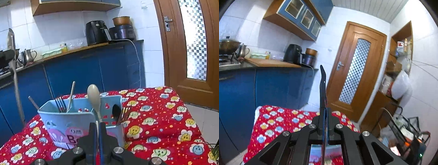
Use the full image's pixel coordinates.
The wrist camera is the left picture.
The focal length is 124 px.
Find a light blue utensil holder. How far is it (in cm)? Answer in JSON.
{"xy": [65, 124], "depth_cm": 24.7}
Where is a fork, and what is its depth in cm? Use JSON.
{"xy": [60, 105], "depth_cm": 30.7}
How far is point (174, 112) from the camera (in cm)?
31.7
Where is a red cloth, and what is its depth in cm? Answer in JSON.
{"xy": [166, 136], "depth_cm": 25.8}
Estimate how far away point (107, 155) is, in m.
0.074
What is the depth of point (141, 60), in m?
1.463
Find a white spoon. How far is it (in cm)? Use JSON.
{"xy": [94, 96], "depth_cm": 26.7}
